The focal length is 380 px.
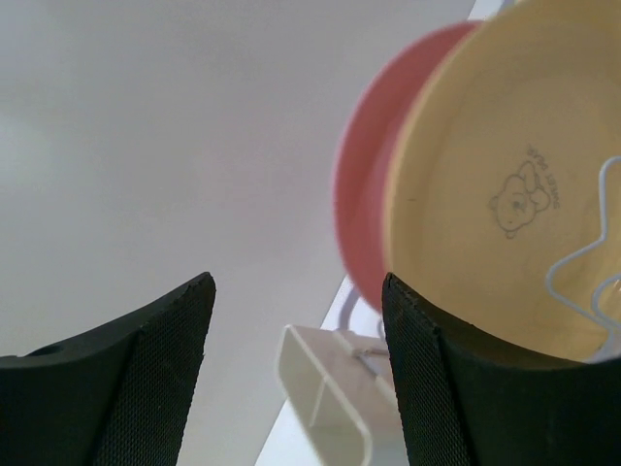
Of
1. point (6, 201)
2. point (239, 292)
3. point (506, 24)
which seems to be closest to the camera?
point (506, 24)

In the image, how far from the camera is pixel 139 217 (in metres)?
0.400

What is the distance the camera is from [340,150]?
209mm

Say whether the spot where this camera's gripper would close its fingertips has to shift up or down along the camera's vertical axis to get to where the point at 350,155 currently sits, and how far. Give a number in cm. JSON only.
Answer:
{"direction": "up", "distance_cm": 6.1}

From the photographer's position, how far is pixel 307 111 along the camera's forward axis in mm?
451

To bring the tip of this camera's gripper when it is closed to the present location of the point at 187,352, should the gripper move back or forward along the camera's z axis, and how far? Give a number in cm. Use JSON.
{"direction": "back", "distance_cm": 3.2}

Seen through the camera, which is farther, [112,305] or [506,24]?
[112,305]

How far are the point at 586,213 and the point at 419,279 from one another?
0.120 meters

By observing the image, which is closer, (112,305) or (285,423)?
(112,305)

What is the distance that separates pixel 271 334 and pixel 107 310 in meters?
0.194

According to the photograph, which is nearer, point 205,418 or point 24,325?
point 24,325

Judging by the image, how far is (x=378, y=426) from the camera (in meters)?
0.189

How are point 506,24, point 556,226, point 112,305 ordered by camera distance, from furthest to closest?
point 112,305 > point 556,226 > point 506,24

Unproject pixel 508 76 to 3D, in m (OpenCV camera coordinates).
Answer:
(0.091, -0.074, 0.174)

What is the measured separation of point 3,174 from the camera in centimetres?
34.5

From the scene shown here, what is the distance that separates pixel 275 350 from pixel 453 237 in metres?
0.363

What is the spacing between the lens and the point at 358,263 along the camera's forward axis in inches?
9.00

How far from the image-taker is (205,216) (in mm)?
428

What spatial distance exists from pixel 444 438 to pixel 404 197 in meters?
0.106

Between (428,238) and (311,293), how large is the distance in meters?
0.337

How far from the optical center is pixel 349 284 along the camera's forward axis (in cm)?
50.1

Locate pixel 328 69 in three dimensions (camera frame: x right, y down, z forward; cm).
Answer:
(2.1, -19.8, 45.1)

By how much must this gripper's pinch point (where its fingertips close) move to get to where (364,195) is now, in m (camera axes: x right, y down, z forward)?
(0.037, -0.040, 0.073)

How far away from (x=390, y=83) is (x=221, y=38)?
0.263 meters

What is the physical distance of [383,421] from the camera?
0.635ft

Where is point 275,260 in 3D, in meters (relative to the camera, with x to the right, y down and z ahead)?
(-0.044, 0.030, 0.474)

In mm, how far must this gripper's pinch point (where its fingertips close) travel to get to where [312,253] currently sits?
344
